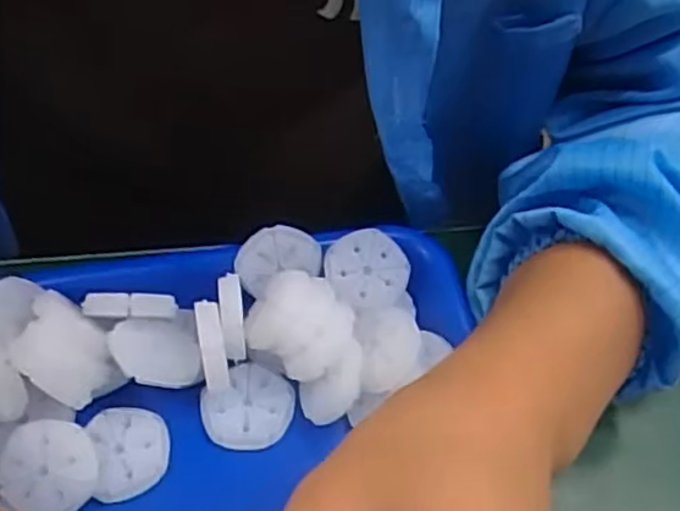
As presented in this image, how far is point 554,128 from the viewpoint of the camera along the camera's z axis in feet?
1.192

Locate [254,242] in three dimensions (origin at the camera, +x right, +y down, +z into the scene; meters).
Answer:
(-0.038, -0.006, 0.339)

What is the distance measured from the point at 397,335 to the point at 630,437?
118mm

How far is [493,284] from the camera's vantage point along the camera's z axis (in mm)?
332

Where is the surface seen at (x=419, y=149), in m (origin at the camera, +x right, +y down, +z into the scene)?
(0.034, -0.044, 0.320)

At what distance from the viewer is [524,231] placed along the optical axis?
318 millimetres

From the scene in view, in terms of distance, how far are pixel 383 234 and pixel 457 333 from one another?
5.7 centimetres

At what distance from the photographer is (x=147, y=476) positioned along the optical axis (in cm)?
30.9

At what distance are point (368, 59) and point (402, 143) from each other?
0.043 meters

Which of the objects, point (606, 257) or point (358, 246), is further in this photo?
point (358, 246)

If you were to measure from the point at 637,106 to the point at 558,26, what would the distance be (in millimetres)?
61

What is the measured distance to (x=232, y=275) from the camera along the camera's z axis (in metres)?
0.341

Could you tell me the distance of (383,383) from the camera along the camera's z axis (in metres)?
0.313

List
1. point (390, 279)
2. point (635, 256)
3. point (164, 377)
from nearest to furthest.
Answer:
point (635, 256), point (164, 377), point (390, 279)

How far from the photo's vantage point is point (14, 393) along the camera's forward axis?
0.301 meters

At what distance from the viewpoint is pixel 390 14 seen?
0.271 meters

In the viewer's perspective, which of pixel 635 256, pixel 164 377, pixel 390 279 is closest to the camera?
pixel 635 256

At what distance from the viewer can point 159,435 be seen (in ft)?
1.041

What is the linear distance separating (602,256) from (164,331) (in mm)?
181

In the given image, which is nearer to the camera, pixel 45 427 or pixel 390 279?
pixel 45 427

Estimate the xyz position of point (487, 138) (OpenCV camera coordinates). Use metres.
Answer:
(0.073, -0.057, 0.372)

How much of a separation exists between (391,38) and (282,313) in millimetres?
120

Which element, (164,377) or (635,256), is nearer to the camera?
(635,256)
